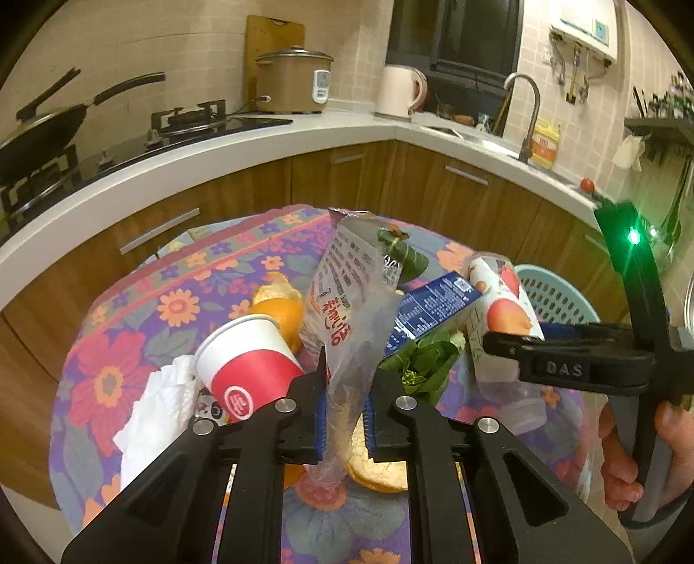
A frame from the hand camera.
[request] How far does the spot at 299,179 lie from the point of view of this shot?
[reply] 53.8 centimetres
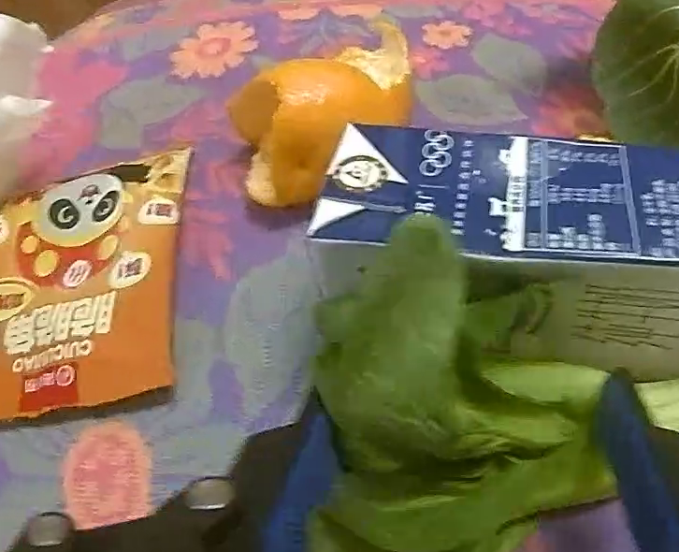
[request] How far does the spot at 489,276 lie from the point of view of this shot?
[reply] 11.1 centimetres
